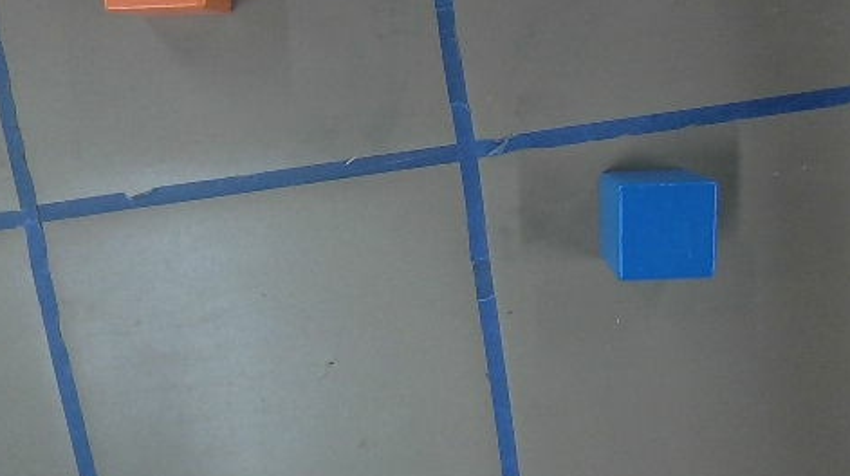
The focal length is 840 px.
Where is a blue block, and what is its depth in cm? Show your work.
Position in the image: (659, 215)
Edge pixels: (601, 225), (715, 225)
Apparent size = 715 - 601 = 114 px
Real size ≈ 5.8 cm
Depth = focal length · real size / apparent size = 840 · 5.8 / 114 = 42.7 cm
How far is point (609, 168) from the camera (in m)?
0.460
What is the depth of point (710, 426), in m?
0.484
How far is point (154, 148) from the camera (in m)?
0.461
